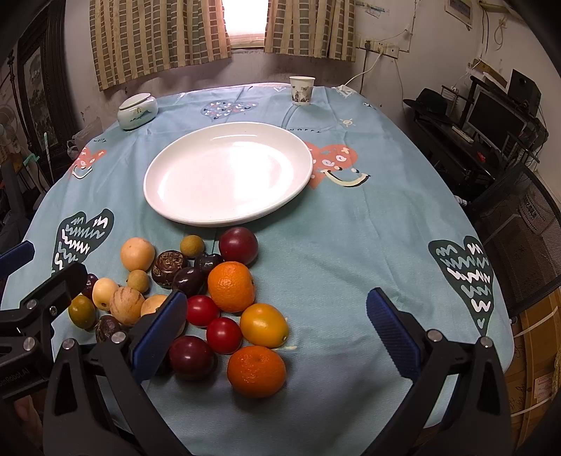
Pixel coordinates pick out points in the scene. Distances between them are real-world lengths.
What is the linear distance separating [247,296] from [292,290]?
0.052 m

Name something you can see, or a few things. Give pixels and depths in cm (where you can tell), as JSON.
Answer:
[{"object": "yellow fruit", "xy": [263, 325], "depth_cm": 16.0}, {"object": "monitor", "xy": [497, 116]}, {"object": "empty white plate", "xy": [228, 173], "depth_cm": 32.1}, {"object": "teal tablecloth", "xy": [368, 239], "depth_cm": 24.8}]

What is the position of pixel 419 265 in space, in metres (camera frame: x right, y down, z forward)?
(0.172, 0.043, 0.218)

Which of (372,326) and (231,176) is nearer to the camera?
(372,326)

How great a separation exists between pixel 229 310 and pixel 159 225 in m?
0.163

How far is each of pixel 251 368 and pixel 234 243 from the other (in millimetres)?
119

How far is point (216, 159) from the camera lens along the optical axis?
0.346 meters

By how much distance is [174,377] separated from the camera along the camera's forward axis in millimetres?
144

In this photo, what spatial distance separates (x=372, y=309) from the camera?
9.9cm

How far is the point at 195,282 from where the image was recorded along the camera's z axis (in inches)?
7.29

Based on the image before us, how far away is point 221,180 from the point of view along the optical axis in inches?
12.28

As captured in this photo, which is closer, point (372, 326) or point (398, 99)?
point (372, 326)

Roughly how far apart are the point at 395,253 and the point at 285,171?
19.7 centimetres

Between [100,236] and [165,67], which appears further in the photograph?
[165,67]

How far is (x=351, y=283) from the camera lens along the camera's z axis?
0.690 feet

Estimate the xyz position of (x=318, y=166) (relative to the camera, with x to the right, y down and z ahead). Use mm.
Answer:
(68, -104, 341)

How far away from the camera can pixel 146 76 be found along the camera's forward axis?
34.76 inches

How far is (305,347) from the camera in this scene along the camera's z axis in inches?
6.77
